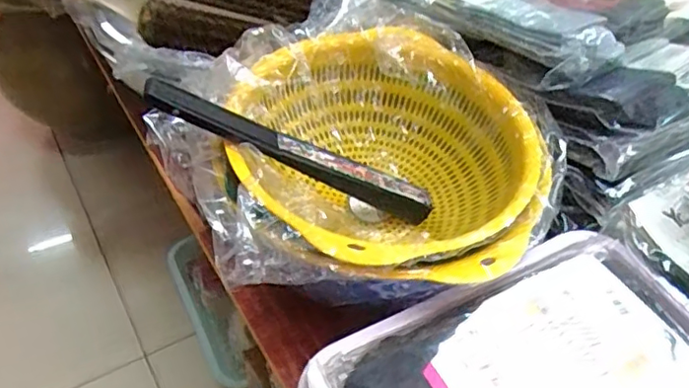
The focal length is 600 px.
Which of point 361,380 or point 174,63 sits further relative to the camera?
point 174,63

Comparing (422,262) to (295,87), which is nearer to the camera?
(422,262)

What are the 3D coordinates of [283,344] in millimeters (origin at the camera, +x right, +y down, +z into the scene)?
(-51, 124, 500)

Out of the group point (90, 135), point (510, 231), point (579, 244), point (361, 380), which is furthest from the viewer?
point (90, 135)

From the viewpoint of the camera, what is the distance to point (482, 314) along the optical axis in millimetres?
444

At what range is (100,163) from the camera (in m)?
1.295

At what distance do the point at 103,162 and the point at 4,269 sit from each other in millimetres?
328

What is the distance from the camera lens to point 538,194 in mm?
465

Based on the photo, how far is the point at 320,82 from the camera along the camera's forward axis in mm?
581

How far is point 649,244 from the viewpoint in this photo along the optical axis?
48.9cm

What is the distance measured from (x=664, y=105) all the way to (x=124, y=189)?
1069 millimetres

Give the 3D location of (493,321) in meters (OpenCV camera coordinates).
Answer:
(0.108, 0.093, 0.439)

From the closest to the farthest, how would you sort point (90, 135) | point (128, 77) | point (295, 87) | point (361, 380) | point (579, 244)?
point (361, 380), point (579, 244), point (295, 87), point (128, 77), point (90, 135)

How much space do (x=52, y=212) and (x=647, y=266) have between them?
1.204 m

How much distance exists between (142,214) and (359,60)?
83.2 centimetres

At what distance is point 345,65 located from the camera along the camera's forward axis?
57.8 centimetres

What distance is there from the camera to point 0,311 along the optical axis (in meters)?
1.288

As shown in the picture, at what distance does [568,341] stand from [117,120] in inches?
40.72

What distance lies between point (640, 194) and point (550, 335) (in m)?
0.166

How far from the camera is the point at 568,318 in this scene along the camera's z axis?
44.3 centimetres

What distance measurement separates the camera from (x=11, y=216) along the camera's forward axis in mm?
1300

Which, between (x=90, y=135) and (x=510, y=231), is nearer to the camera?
(x=510, y=231)

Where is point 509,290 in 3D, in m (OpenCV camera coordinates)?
(0.125, 0.073, 0.457)
